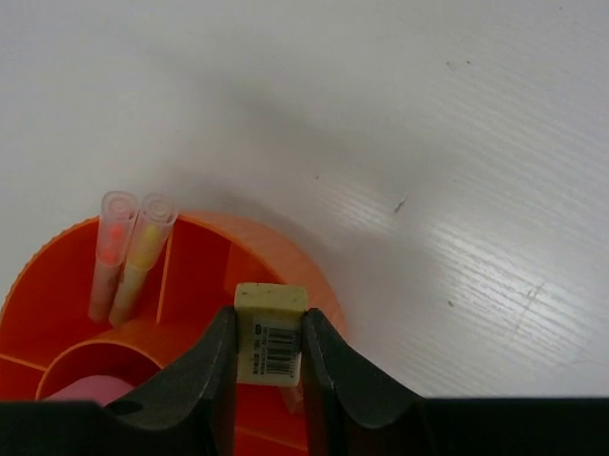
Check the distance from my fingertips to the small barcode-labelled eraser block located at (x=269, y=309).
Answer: 0.4 inches
